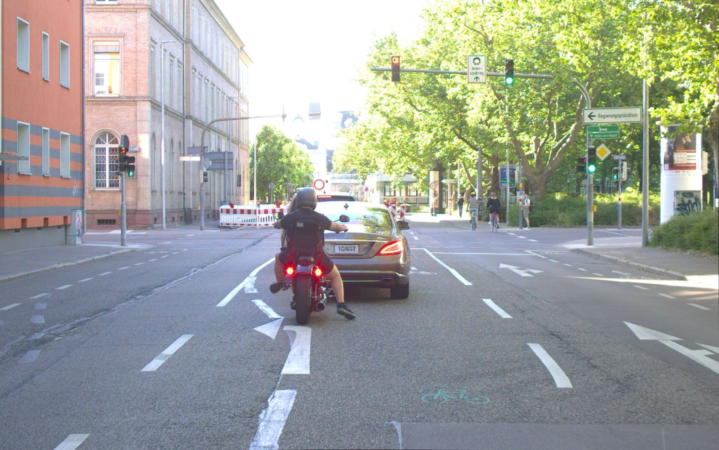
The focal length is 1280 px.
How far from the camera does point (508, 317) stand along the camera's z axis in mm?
16446

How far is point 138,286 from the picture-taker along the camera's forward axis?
22.6 m

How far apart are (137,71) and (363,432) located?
5207 centimetres

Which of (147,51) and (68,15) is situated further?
(147,51)

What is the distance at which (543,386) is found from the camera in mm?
10507

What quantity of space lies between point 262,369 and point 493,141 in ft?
226

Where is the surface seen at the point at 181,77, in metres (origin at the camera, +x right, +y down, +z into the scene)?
(-8.98, -7.25, 65.45)

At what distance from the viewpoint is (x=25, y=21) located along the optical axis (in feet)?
110

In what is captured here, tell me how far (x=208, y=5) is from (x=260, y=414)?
67096 millimetres

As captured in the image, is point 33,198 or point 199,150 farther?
point 199,150

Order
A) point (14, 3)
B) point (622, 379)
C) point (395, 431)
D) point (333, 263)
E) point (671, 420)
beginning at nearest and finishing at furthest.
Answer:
point (395, 431)
point (671, 420)
point (622, 379)
point (333, 263)
point (14, 3)

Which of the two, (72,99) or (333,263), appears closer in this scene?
(333,263)

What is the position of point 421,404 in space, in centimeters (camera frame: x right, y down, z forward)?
(48, 136, 959)

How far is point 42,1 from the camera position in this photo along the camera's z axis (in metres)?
35.2

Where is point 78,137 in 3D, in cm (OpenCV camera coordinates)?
(-871, -256, 4010)

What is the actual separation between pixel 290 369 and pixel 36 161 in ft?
82.8

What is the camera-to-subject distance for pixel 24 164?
33208mm

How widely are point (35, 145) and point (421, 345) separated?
24040 mm

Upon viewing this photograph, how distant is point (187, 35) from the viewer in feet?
222

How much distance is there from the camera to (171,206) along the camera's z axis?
62.4 meters

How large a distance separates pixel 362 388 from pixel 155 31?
5025cm

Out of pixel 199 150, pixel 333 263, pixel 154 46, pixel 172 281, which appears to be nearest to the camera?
pixel 333 263

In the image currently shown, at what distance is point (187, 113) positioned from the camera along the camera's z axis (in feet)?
221
